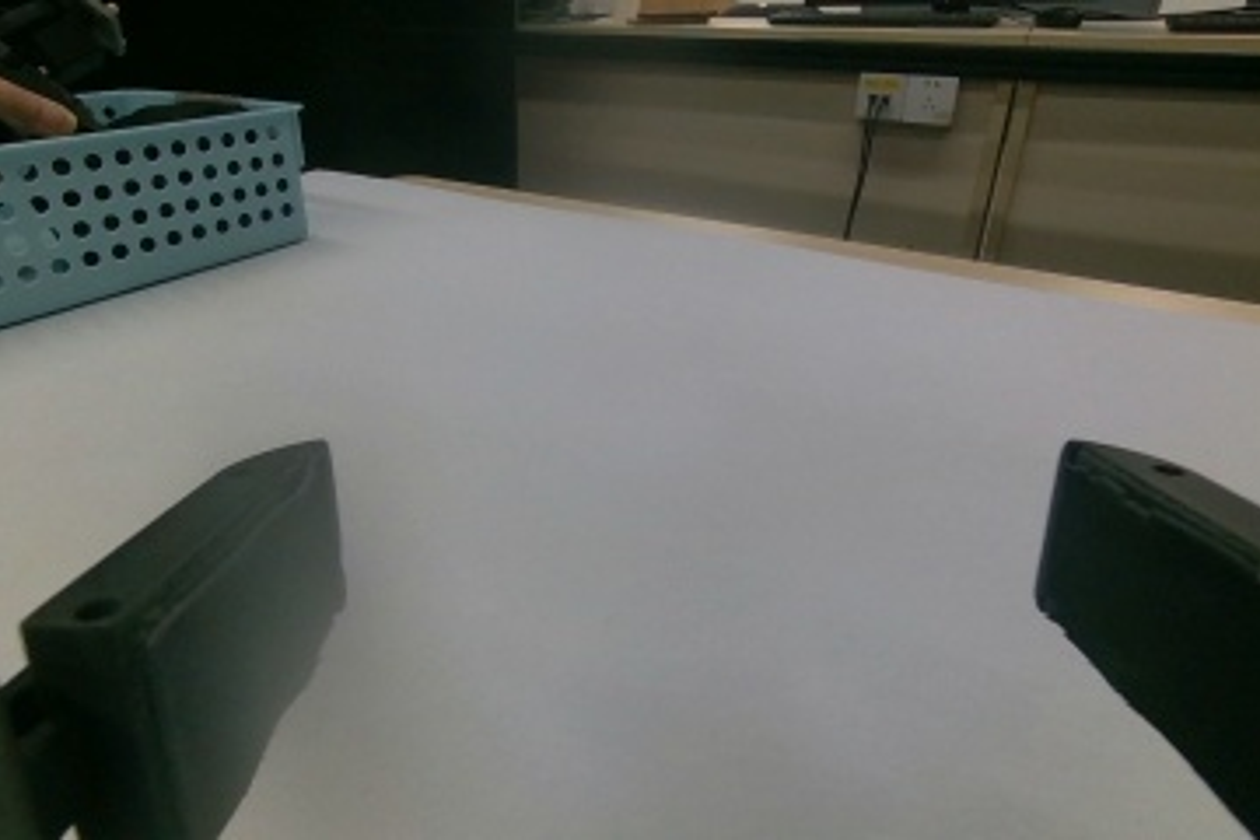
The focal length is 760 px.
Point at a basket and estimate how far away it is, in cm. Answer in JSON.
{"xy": [92, 201], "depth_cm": 38.2}
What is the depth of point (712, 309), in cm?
38.0
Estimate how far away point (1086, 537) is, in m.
0.08
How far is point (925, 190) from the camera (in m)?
1.41
